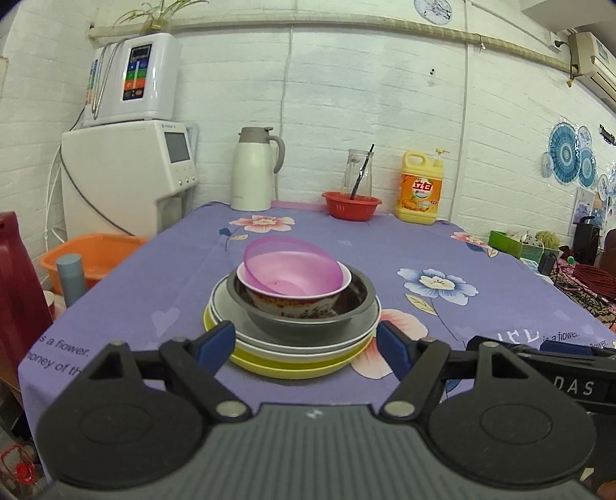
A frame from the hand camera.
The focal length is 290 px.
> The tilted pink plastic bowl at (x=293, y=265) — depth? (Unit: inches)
Estimated at 12.3 in.
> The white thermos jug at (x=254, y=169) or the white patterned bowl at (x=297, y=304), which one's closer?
Looks like the white patterned bowl.
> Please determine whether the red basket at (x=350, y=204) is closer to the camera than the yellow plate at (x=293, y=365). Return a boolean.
false
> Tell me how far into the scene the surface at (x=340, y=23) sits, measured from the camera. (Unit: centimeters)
It's 73.6 cm away.
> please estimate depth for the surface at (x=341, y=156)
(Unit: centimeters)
I'd say 93.7 cm.
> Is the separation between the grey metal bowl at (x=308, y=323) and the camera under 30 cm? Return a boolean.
true
